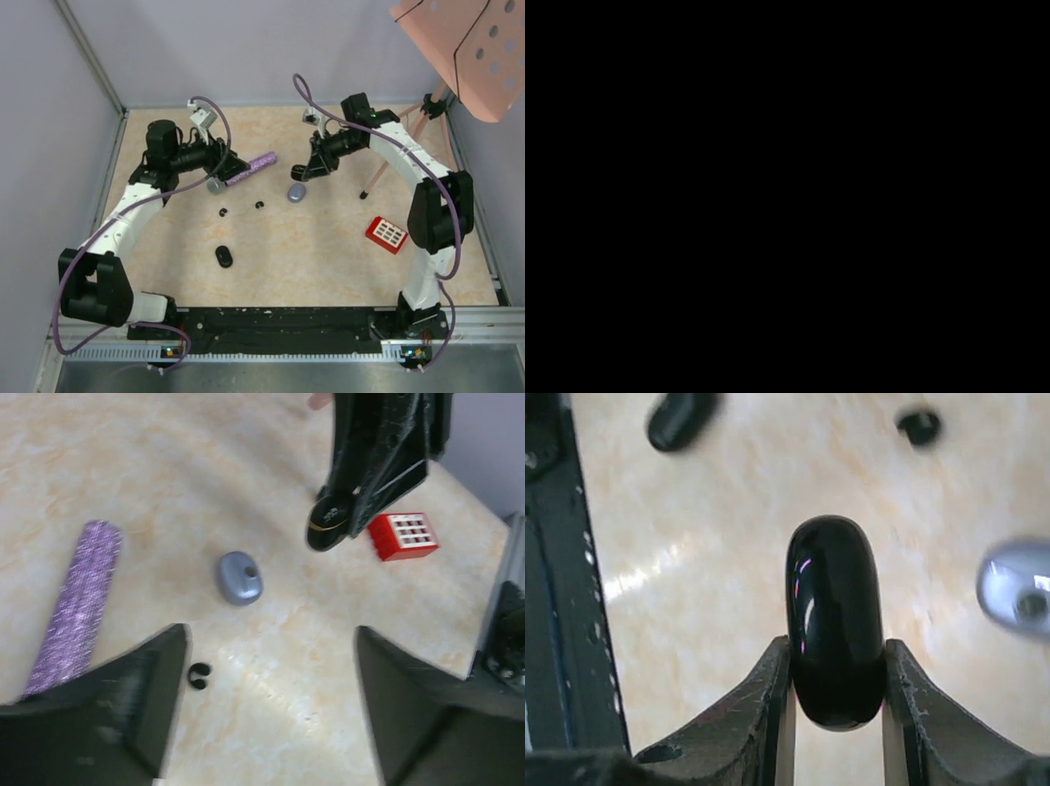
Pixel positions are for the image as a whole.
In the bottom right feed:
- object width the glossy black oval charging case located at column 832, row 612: 2.2 centimetres
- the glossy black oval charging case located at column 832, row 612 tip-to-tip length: 5.2 centimetres
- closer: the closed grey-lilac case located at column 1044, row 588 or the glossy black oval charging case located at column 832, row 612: The glossy black oval charging case
